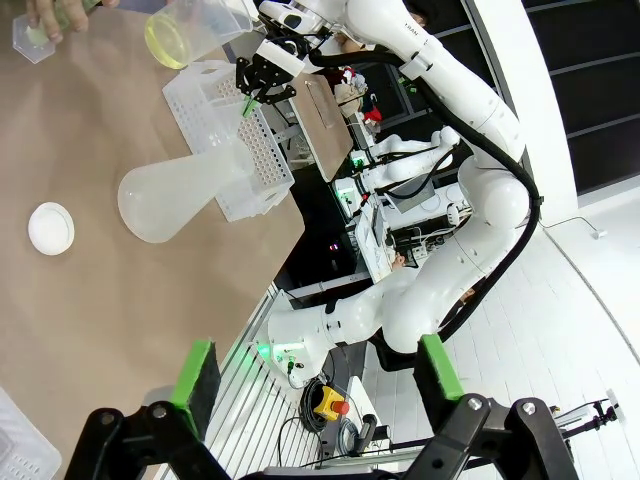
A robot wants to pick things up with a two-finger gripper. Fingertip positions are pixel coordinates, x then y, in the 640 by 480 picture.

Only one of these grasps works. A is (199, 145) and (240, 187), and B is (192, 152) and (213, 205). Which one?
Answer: A

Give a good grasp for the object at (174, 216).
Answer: [[207, 134], [236, 199]]

